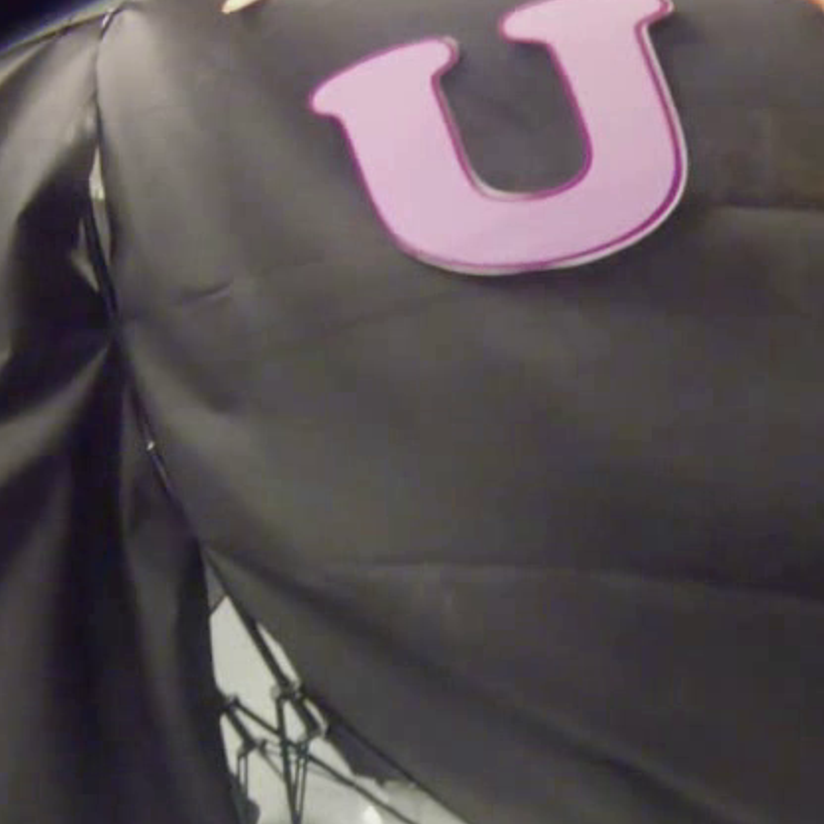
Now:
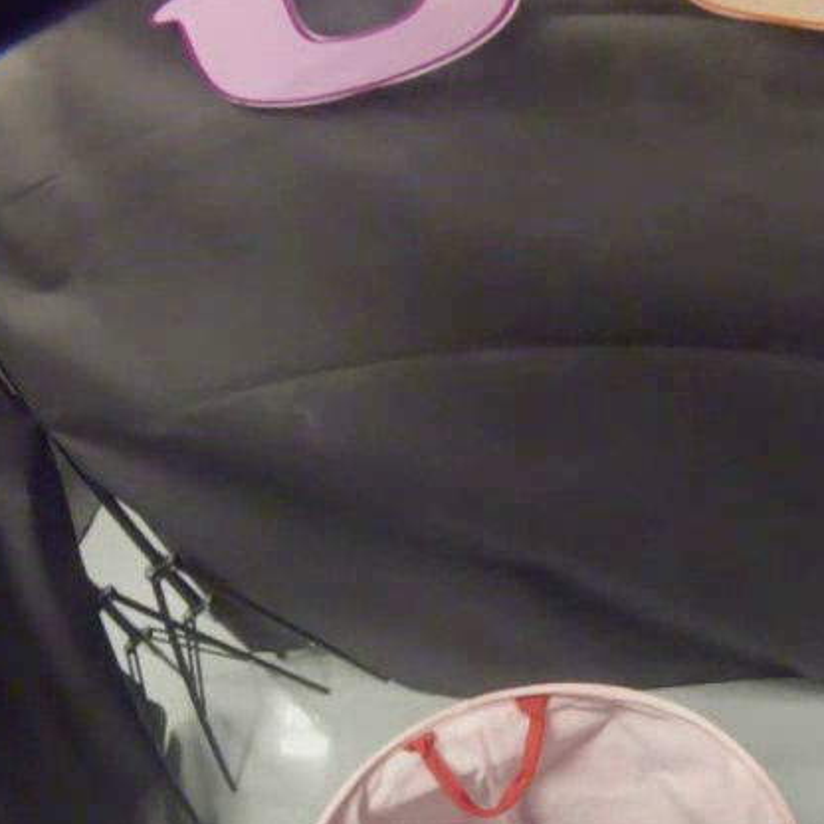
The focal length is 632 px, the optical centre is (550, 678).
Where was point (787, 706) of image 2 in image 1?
out of view
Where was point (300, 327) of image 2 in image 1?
[451, 523]
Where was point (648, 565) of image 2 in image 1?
[739, 778]
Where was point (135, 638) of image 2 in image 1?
[249, 745]
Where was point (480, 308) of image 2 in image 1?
[620, 539]
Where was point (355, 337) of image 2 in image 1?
[502, 544]
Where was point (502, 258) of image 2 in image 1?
[646, 495]
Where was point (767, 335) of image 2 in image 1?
out of view
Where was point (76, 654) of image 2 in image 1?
[191, 750]
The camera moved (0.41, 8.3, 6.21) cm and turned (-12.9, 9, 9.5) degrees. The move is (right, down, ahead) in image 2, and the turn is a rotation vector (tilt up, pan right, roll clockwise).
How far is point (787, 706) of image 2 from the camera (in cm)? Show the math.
In image 1: out of view, so can't triangulate
Estimated depth ≈ 97.8 cm
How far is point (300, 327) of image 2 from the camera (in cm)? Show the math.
In image 1: (451, 523)
Lens distortion: too large to triangulate
Estimated depth ≈ 43.8 cm
